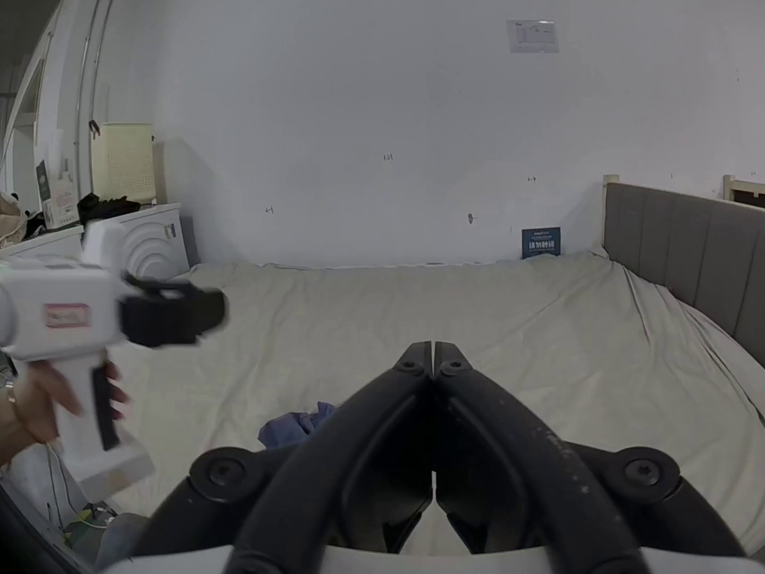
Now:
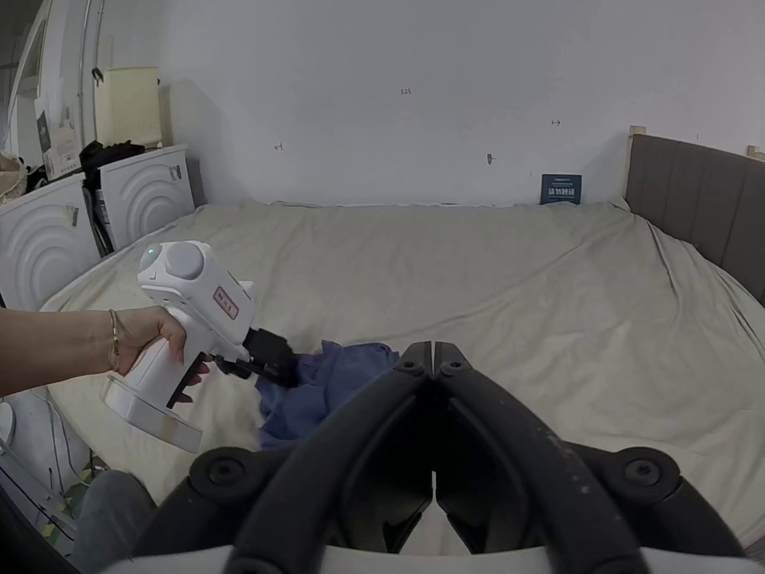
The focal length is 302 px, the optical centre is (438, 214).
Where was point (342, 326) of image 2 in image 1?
[335, 387]
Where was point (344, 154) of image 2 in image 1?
[332, 218]
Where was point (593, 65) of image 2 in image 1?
[565, 119]
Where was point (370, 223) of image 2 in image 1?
[358, 286]
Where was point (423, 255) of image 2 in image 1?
[409, 318]
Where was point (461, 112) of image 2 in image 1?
[441, 175]
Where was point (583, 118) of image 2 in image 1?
[558, 172]
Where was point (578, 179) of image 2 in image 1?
[557, 231]
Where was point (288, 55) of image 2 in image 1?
[276, 120]
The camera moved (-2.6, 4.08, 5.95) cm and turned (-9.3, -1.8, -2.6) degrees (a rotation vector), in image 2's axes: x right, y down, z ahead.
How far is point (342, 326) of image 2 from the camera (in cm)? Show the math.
Match in image 1: (335, 387)
Lens distortion: too large to triangulate
Estimated depth ≈ 48.9 cm
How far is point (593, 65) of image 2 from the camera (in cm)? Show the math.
Match in image 1: (565, 119)
Lens distortion: too large to triangulate
Estimated depth ≈ 102.8 cm
